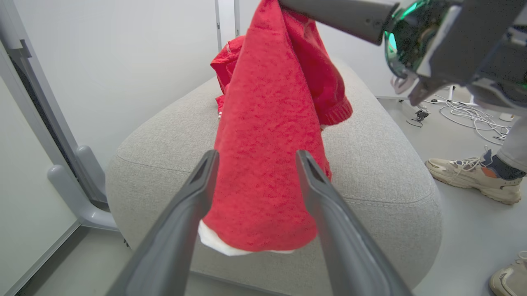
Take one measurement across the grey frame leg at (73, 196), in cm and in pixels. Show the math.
Actual span ≈ 19.9 cm
Endpoints: (47, 171), (106, 229)
Apparent span = √((106 − 47)² + (229 − 171)²) = 83 px
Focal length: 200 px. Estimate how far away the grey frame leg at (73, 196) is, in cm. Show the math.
Depth = focal length × actual span ÷ apparent span = 200 × 19.9 ÷ 83 = 48.0 cm
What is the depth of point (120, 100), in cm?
62.2
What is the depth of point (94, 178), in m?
0.551
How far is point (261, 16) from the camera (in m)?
0.141
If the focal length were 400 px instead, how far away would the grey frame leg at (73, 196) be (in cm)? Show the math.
Depth = focal length × actual span ÷ apparent span = 400 × 19.9 ÷ 83 = 95.9 cm
